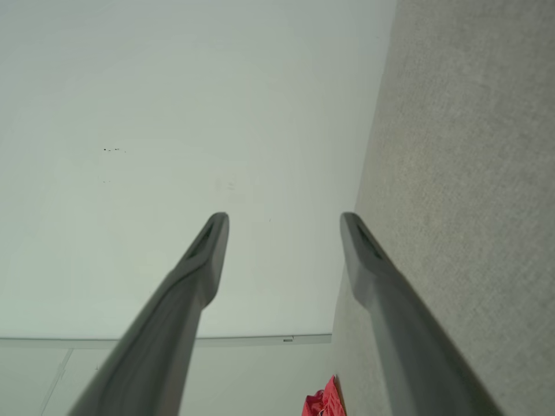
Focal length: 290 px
> What's the camera's distance to the spot at pixel (x=140, y=43) in inches? Just the number.
19.4
> what is distance between the spot at pixel (x=539, y=167) and the spot at pixel (x=354, y=112)
Give it in inches. Just the number.
18.1
> Is the camera closer to the spot at pixel (x=354, y=112) than to the spot at pixel (x=196, y=273)? Return a boolean.
false
> i need the depth for the spot at pixel (x=151, y=98)
Give it in inches. Just the number.
21.7
> Need to know the nearer one: the spot at pixel (x=393, y=351) or the spot at pixel (x=30, y=123).
spot at pixel (x=393, y=351)
> distance camera the spot at pixel (x=539, y=167)
Give it in inches. Just the number.
5.2
